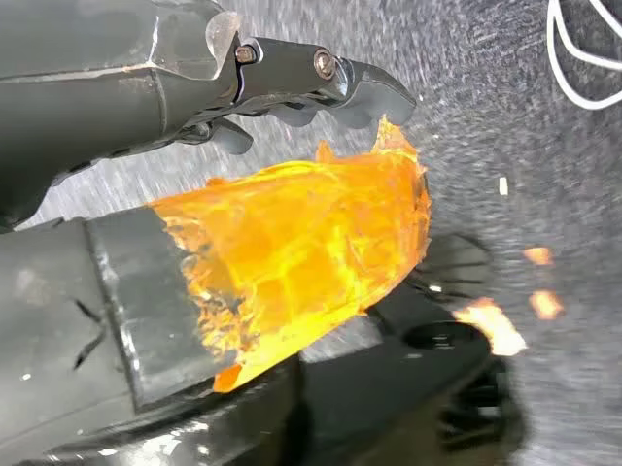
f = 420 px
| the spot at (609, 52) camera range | 0.442m |
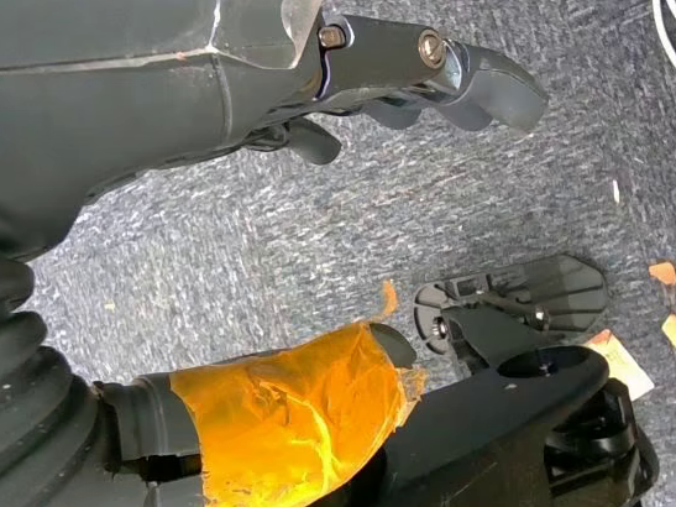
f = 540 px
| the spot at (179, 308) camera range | 0.788m |
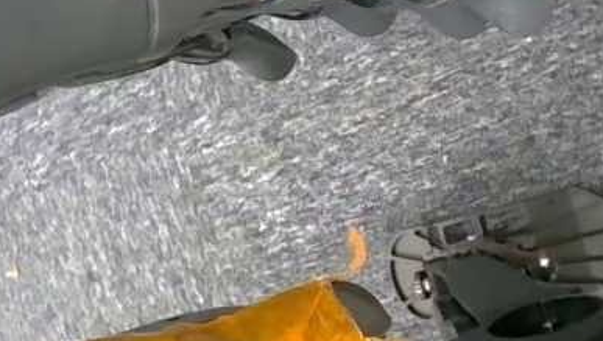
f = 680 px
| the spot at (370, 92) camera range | 0.603m |
